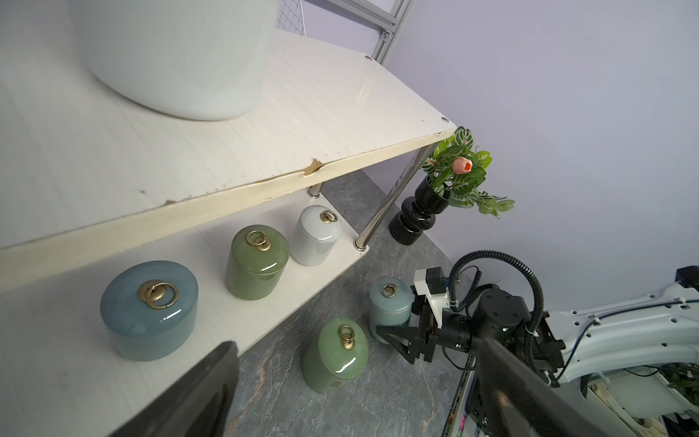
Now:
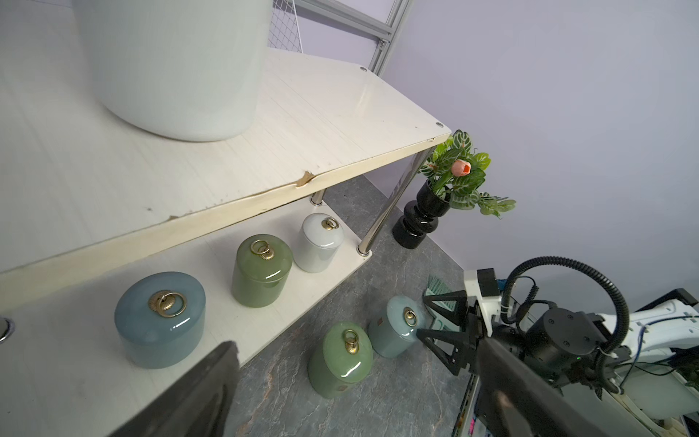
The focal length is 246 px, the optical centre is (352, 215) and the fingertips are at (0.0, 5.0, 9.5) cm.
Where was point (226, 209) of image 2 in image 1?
[229, 195]
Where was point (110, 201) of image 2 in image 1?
[97, 181]
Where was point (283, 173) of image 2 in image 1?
[290, 160]
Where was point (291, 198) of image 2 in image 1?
[297, 187]
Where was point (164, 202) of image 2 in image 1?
[160, 185]
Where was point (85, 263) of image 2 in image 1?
[67, 249]
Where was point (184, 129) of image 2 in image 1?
[183, 107]
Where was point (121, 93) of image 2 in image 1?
[113, 62]
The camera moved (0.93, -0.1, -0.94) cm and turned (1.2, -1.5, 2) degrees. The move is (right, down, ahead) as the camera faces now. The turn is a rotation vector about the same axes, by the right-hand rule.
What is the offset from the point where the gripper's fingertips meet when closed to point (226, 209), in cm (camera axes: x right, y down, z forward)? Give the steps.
In image 1: (229, 195)
Lens distortion: small
With the camera's turn undone = (229, 195) rotated by (-1.2, 1.5, -2) degrees = (237, 205)
Parallax in x = 237 − 226 = 11 px
Pixels from centre = 237 − 352 = -115 px
Depth = (focal length × move right − pixels from centre × move ahead) ÷ parallax = (246 × 0.93 − (-115) × (-0.94)) ÷ 11 = (228.78 − 108.1) ÷ 11 = 120.68 ÷ 11 = 11.0 cm
Right of the camera = (x − centre x) × depth ÷ focal length = (226 − 352) × 11.0 ÷ 246 = -5.6 cm
Down from the camera = (y − centre y) × depth ÷ focal length = (209 − 215) × 11.0 ÷ 246 = -0.3 cm
Offset = (right, down, depth) − fingertips = (-5.6, -0.3, 11.0) − (0.0, 5.0, 9.5) = (-5.6, -5.3, 1.5) cm
Between the fingers? no
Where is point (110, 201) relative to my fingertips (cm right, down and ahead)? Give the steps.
In image 1: (97, 181)
Lens distortion: small
With the camera's turn undone = (97, 181) rotated by (-1.2, 1.5, -2) degrees = (110, 196)
Parallax in y = 196 − 201 = -5 px, too small to triangulate
Estimated depth ≈ 9.0 cm
Right of the camera = (x − centre x) × depth ÷ focal length = (110 − 352) × 9.0 ÷ 246 = -8.9 cm
Down from the camera = (y − centre y) × depth ÷ focal length = (201 − 215) × 9.0 ÷ 246 = -0.5 cm
Offset = (right, down, depth) − fingertips = (-8.9, -0.5, 9.0) − (0.0, 5.0, 9.5) = (-8.9, -5.5, -0.5) cm
Between the fingers? no
